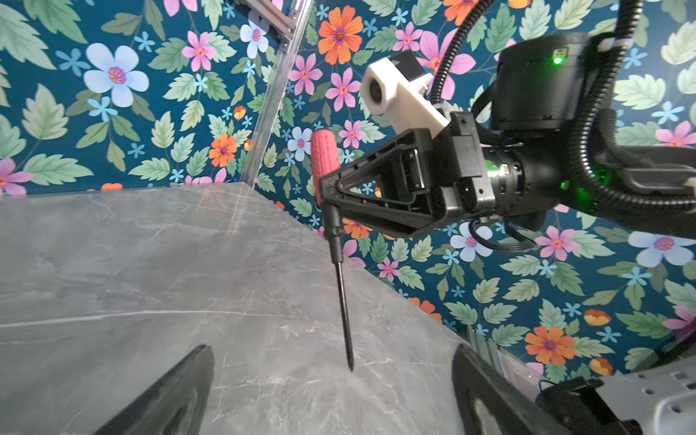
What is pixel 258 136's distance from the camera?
0.72 metres

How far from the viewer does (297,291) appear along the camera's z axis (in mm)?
433

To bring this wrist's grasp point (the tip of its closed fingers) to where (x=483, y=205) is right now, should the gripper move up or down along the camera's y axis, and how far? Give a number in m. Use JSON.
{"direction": "up", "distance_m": 0.058}

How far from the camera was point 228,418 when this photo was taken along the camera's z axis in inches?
9.34

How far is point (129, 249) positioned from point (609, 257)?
2.861ft

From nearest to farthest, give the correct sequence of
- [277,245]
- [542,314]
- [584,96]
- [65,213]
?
[584,96] → [65,213] → [277,245] → [542,314]

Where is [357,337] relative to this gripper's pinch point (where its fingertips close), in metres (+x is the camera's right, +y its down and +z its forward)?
(0.033, 0.135, 0.309)

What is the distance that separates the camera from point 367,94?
0.730ft

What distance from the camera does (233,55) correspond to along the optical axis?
1.782 feet

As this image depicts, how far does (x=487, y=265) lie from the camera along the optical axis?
0.59 m

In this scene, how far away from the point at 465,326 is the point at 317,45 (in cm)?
77.9

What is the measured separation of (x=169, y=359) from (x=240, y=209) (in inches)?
14.59

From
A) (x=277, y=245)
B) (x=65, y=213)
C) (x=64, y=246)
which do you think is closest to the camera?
(x=64, y=246)

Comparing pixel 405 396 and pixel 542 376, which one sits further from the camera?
pixel 542 376

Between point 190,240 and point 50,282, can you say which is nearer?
point 50,282

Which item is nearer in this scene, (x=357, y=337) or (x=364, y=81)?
(x=364, y=81)

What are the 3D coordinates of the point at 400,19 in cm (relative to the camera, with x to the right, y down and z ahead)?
(14.1, -41.3, 53.9)

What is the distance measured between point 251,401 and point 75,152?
1.502ft

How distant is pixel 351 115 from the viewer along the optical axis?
0.63 meters

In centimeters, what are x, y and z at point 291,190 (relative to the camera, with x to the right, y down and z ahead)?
(-13.8, -7.9, 73.3)

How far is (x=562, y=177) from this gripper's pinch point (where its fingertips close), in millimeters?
206

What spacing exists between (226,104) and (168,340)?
505 mm

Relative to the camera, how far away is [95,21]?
13.68 inches

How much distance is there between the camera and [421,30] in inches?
20.78

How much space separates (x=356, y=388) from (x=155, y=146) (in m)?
0.55

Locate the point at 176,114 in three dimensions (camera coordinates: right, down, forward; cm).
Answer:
(-33.1, -20.1, 50.2)

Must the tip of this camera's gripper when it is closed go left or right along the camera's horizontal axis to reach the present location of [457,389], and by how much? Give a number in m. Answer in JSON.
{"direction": "right", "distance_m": 0.045}
